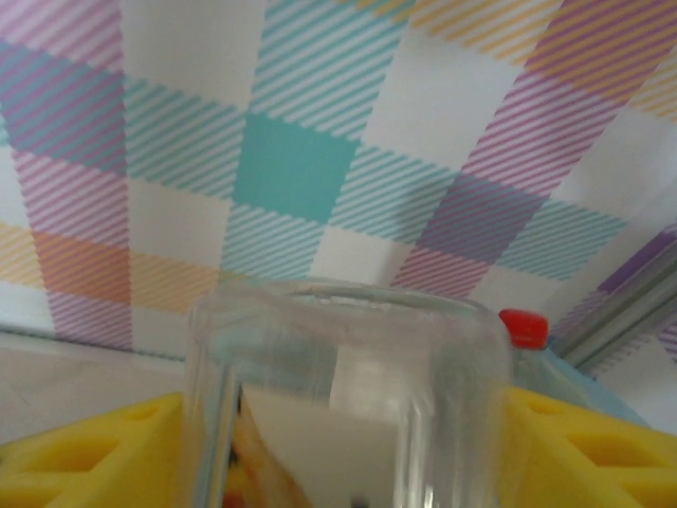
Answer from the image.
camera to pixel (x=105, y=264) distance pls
415 mm
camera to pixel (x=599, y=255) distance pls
411 mm
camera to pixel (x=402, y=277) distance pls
431 mm
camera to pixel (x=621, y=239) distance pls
396 mm
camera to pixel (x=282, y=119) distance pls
310 mm
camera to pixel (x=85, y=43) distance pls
273 mm
